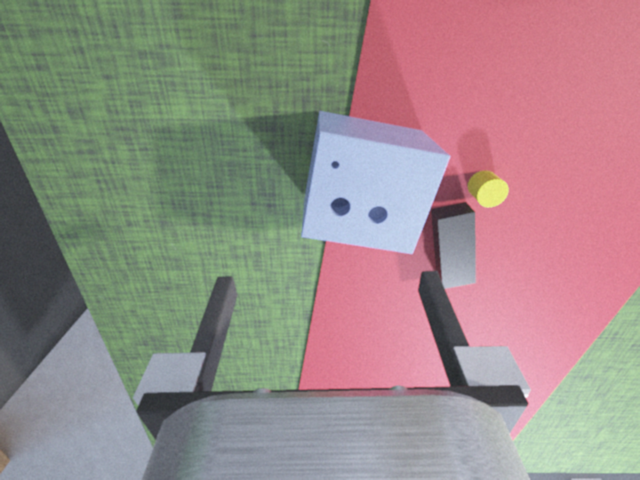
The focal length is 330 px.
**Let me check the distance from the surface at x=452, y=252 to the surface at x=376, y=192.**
9 cm

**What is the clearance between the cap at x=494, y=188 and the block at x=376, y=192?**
4 cm

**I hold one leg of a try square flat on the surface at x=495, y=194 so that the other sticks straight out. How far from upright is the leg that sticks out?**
0 deg

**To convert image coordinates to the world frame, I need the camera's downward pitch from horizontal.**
59 deg

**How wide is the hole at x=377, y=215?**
1 cm

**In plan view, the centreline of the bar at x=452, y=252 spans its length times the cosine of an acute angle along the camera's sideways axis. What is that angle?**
76 deg

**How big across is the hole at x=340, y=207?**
1 cm

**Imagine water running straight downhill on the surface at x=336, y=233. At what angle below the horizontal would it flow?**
0 deg

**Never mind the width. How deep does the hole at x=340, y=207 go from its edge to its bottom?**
1 cm

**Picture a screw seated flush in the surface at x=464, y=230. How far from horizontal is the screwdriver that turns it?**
90 deg

